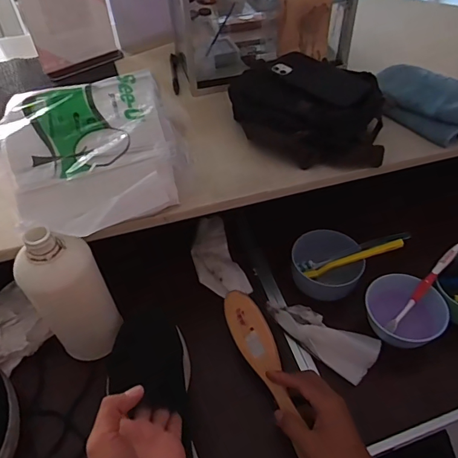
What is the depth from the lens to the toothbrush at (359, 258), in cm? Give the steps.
Edge pixels: (305, 276), (403, 241)
Actual size across the view ~ 16.2 cm
Size in the image = sqrt((403 - 305)**2 + (276 - 241)**2) = 104 px
Focal length ~ 430 px
Depth = focal length * actual size / size in the image = 430 * 16.2 / 104 = 67.0 cm
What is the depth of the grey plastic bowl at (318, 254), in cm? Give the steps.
Edge pixels: (291, 265), (365, 265)
Actual size across the view ~ 11.7 cm
Size in the image = 365 - 291 = 74 px
Depth = focal length * actual size / size in the image = 430 * 11.7 / 74 = 68.0 cm
